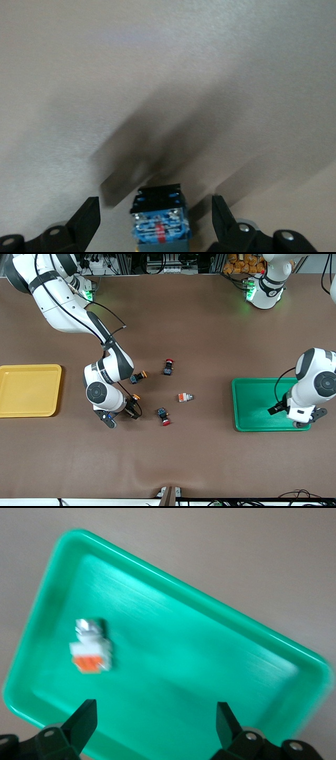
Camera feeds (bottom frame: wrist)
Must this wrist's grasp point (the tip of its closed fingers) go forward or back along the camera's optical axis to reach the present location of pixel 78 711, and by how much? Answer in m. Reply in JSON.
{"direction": "back", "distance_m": 0.036}

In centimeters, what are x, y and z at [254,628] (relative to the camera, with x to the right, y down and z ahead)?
(9.2, -0.8, 21.9)

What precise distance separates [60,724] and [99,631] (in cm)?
13.6

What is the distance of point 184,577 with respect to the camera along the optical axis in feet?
0.775

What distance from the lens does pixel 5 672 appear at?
284 millimetres

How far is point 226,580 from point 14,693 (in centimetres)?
30.8

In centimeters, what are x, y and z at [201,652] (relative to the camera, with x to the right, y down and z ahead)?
(3.9, 2.0, 24.9)

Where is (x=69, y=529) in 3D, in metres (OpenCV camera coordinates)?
(-0.119, -0.127, 0.240)

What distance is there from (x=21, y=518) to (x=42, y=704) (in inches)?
9.43

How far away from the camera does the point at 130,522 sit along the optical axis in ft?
0.760

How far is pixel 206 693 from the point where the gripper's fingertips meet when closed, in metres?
0.110

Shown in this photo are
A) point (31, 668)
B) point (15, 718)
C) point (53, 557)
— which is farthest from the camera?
point (15, 718)

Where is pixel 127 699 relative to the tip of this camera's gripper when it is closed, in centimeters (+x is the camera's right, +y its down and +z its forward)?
(-4.6, 2.3, 10.7)

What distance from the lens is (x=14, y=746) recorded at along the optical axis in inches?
3.79

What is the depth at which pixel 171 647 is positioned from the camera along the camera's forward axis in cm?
25.2

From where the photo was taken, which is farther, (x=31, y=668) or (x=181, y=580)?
(x=31, y=668)

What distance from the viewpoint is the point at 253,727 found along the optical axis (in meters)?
0.259

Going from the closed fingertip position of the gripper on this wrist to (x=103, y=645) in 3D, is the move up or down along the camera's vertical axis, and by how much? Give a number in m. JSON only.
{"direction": "up", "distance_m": 0.052}

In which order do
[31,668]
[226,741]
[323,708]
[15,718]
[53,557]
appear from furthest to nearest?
1. [15,718]
2. [31,668]
3. [323,708]
4. [53,557]
5. [226,741]

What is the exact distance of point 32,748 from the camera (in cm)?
10.0

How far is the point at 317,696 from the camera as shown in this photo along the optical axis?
222mm

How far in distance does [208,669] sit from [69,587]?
7.82 inches

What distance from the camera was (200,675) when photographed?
25.4 centimetres

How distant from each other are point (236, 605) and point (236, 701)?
0.119 meters

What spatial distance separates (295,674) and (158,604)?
184 millimetres

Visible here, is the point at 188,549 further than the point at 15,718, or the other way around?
the point at 15,718

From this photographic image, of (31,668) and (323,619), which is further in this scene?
(31,668)
